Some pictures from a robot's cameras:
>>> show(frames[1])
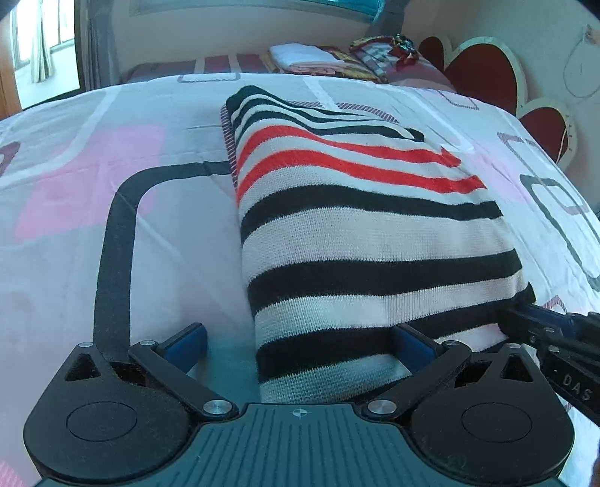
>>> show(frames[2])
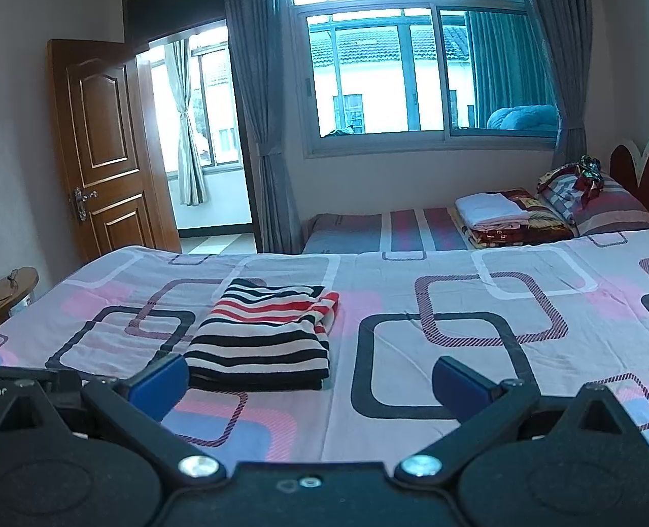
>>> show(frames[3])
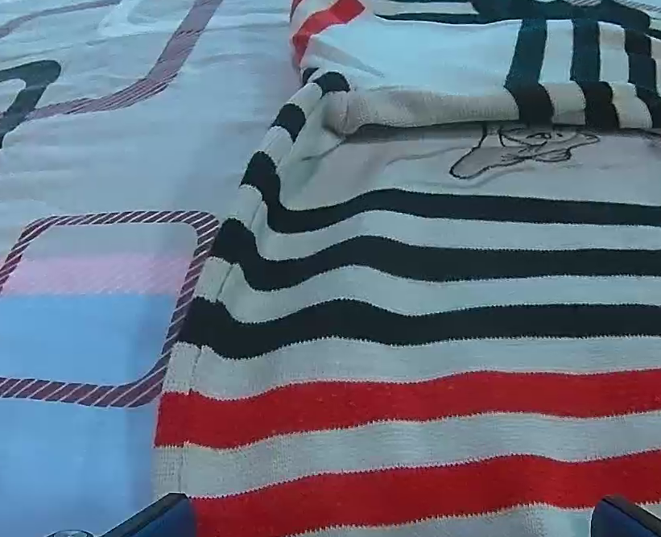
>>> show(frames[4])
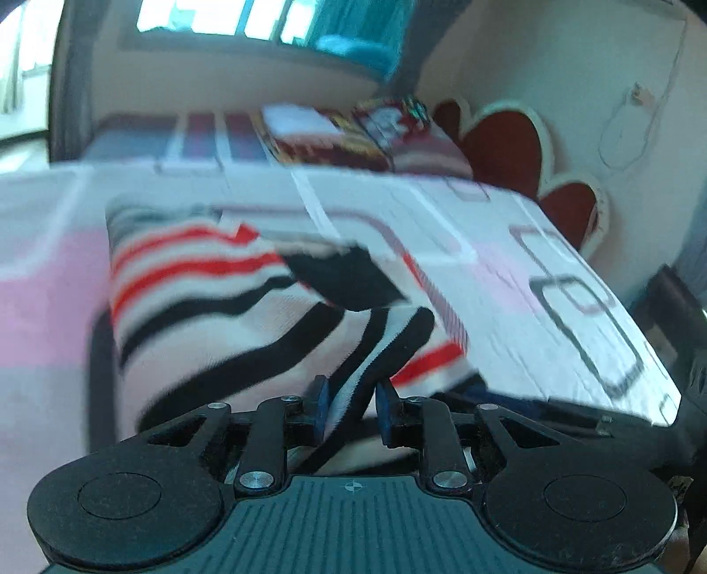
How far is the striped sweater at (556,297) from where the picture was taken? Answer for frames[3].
21.6 cm
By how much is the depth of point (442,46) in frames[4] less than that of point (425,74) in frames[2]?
156.8 cm
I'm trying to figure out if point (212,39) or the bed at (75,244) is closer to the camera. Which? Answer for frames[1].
the bed at (75,244)
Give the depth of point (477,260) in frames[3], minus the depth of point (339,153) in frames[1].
3.6 cm
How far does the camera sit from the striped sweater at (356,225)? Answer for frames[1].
15.5 cm
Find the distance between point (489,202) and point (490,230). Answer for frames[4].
13.9 cm
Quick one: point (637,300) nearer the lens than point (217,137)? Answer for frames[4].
yes
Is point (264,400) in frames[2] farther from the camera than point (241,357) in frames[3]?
yes
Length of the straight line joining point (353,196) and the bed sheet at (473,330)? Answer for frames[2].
182.1 cm
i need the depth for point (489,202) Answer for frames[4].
69.4 cm
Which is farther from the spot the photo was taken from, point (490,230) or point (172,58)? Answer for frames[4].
point (172,58)
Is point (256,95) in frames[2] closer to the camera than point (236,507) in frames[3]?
no
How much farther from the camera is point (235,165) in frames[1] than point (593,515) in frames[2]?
20.1 cm
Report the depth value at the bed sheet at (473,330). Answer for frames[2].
55.6 cm
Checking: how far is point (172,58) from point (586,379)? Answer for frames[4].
204.1 cm
